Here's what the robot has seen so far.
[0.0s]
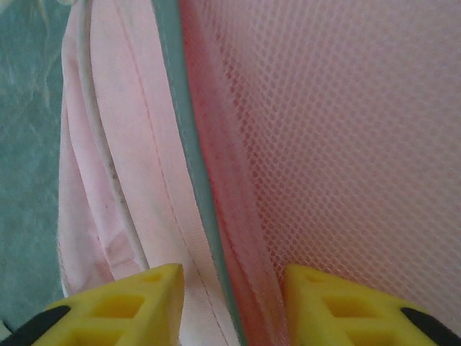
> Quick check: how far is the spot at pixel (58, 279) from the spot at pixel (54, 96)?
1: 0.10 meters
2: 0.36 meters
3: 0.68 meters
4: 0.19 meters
4
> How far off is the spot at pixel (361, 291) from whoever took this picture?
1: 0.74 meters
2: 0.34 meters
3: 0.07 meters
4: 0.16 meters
3
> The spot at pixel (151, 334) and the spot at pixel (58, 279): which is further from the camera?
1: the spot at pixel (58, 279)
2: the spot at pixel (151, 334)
1
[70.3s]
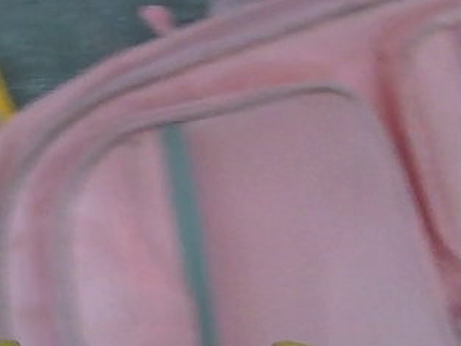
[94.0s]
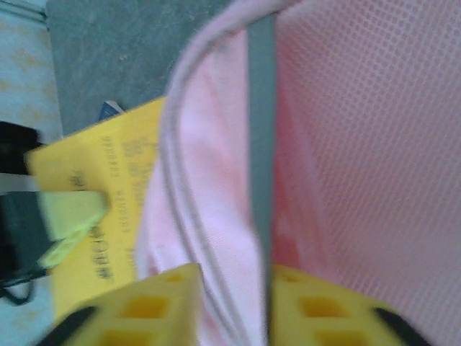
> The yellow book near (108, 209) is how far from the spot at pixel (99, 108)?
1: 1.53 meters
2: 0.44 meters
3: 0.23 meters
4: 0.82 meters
2
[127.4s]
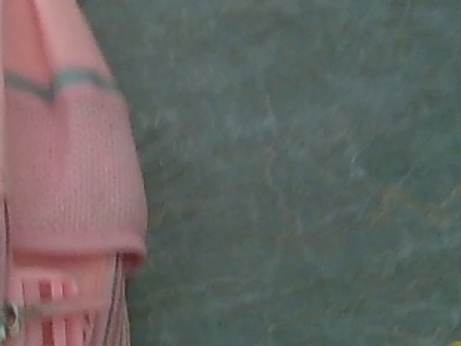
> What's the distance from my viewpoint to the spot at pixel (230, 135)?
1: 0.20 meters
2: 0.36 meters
2
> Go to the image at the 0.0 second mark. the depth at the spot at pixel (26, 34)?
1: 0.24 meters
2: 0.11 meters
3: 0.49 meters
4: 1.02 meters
1
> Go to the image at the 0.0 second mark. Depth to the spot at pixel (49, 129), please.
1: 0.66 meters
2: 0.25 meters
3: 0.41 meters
2
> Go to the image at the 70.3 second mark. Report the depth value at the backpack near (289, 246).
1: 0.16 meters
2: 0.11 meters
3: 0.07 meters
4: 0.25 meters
4
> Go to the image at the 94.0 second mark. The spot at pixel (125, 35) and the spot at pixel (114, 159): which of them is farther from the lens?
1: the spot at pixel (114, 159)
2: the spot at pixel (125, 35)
2
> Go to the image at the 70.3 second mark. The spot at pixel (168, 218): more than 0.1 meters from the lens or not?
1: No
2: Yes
2
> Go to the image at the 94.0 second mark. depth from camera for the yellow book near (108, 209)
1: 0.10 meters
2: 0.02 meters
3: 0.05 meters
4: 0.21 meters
4
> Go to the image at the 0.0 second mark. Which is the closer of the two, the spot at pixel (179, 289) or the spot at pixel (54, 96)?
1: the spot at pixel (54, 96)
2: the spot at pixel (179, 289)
2
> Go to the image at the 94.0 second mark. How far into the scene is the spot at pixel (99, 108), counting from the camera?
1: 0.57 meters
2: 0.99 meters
1
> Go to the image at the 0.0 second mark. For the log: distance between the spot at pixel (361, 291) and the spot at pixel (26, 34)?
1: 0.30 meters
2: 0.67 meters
1
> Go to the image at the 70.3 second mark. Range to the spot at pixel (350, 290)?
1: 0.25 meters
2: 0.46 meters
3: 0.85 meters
1
